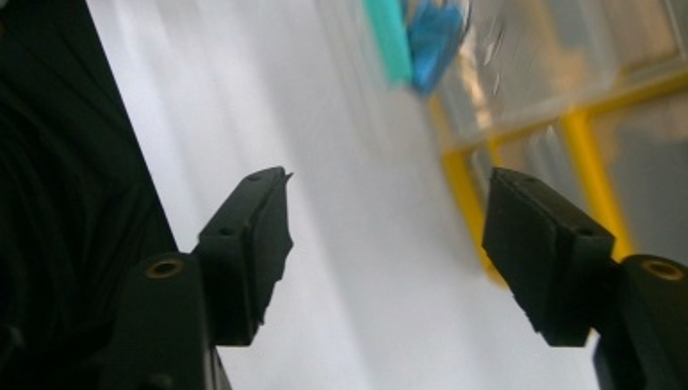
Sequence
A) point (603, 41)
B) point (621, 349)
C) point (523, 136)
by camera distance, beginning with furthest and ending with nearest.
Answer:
point (523, 136) → point (603, 41) → point (621, 349)

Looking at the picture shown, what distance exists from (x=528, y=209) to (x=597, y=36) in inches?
6.96

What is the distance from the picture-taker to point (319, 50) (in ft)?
1.312

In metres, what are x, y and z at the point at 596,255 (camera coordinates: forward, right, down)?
(0.071, 0.047, 0.011)

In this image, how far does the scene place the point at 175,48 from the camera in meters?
0.393

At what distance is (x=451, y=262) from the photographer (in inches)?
16.07

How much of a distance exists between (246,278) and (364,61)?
0.363m

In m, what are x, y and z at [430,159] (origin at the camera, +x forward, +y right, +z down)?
(0.406, 0.091, -0.038)

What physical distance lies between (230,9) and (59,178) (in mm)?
251

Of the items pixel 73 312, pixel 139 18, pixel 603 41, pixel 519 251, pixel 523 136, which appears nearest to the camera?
pixel 519 251

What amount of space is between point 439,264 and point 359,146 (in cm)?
15.0

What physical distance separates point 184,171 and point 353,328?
237 mm

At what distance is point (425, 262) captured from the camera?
0.408 metres

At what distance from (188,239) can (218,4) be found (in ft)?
0.794

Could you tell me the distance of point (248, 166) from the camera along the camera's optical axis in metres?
0.398

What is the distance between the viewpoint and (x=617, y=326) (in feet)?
0.224

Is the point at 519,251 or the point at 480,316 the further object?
the point at 480,316

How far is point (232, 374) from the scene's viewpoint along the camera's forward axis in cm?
40.2

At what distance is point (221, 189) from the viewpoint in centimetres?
39.8

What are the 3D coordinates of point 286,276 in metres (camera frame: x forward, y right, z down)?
(0.403, -0.059, 0.084)

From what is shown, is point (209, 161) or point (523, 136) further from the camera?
point (209, 161)

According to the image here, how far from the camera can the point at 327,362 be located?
0.407 m

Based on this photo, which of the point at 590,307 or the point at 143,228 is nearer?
the point at 590,307
